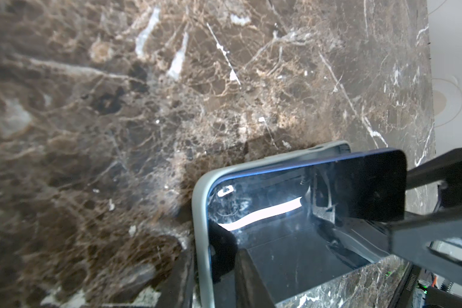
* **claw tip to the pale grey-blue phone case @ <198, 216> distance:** 23 millimetres
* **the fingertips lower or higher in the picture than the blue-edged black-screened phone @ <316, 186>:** lower
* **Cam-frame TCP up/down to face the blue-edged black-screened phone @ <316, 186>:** up
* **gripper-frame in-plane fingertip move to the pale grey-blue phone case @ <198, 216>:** left 6 millimetres / up 22 millimetres
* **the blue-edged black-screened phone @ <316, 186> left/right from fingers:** right 63 millimetres
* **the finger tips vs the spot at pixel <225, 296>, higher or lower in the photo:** higher
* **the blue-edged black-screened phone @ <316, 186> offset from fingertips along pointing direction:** 35 millimetres
